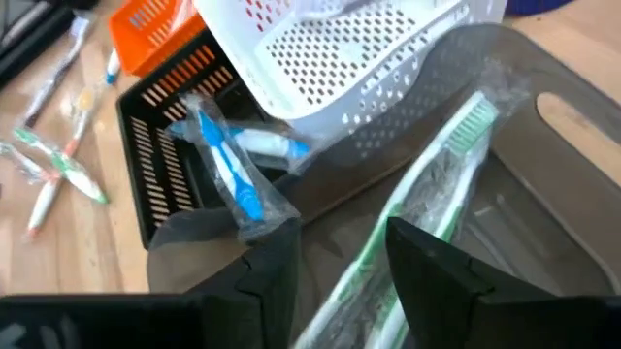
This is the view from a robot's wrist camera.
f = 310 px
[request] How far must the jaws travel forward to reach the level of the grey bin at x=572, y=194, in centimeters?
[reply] 3.5 centimeters
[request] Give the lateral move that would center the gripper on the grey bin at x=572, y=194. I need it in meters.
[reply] right: 0.109 meters
